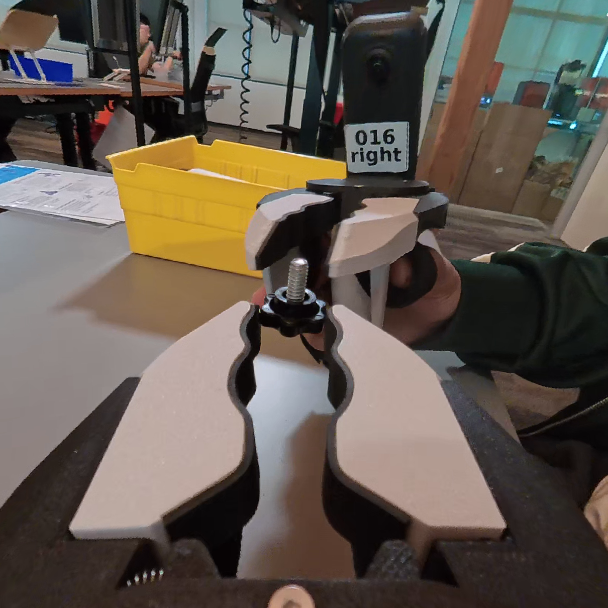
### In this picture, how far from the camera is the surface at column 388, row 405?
About 0.08 m.

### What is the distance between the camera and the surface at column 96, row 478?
The surface at column 96, row 478 sits about 0.07 m away.

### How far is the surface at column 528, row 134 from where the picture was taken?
4.01 m, roughly.

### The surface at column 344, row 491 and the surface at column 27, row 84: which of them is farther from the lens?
The surface at column 27, row 84 sits farther back.

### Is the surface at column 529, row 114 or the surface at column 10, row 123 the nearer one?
Closer: the surface at column 10, row 123

